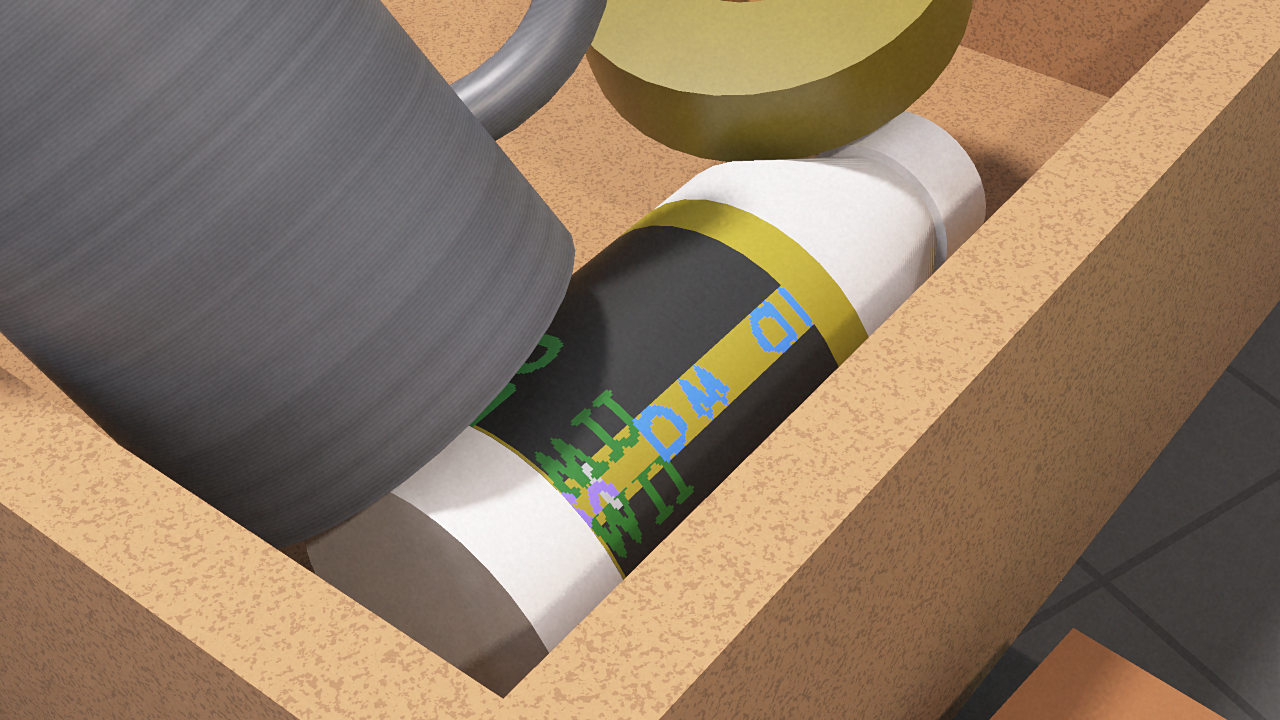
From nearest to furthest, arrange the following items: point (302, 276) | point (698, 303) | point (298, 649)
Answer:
point (298, 649) < point (302, 276) < point (698, 303)

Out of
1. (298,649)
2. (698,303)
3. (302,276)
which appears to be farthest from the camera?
(698,303)

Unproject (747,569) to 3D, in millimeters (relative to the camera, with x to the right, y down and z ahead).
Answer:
(11, 22, 180)

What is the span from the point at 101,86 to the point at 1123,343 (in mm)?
145

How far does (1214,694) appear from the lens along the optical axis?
0.256 meters

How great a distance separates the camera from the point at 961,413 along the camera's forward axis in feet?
0.661

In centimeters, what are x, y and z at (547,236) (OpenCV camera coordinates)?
(-1.2, -1.7, 22.8)

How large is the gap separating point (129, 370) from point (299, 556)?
3.20 inches

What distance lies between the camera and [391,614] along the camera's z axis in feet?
0.793

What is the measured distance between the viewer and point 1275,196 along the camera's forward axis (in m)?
0.284

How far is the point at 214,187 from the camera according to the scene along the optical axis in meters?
0.195

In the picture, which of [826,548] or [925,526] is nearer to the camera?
[826,548]

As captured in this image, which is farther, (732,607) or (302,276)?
(302,276)

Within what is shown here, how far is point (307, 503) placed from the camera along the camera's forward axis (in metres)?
0.214

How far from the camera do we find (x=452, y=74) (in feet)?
1.265

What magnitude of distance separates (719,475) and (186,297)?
7.8 cm

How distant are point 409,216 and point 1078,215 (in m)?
0.087

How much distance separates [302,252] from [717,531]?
0.196 feet

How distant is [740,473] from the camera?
0.624 ft

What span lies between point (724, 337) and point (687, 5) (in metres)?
0.067

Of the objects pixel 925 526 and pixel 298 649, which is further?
pixel 925 526

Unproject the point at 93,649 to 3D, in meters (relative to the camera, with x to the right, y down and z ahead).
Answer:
(-0.065, 0.034, 0.202)

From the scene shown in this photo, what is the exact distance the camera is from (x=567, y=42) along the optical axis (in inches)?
9.13
